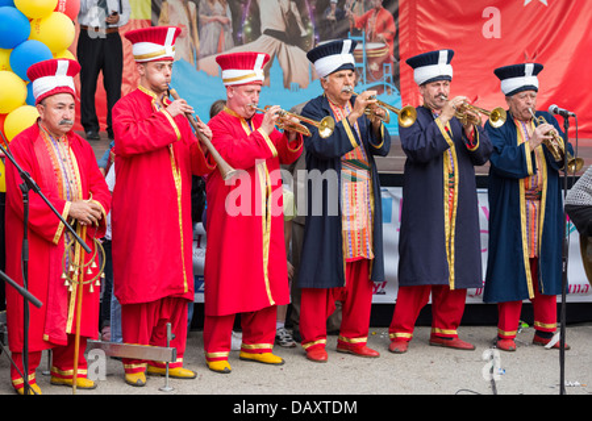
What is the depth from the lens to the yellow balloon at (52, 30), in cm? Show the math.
Opposite edges: (30, 32), (75, 32)
Physical span across the line of sight ≈ 29.8 cm
Apparent span = 75 - 30 = 45 px
Focal length ≈ 910 px
Distance from the camera = focal length * physical span / apparent span = 910 * 29.8 / 45 = 602.6 cm
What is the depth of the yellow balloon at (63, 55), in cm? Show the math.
Opposite edges: (53, 56), (76, 58)
Physical span across the line of sight ≈ 15.4 cm
Apparent span = sqrt((76 - 53)^2 + (58 - 56)^2) = 23 px
Distance from the camera = focal length * physical span / apparent span = 910 * 15.4 / 23 = 609.3 cm
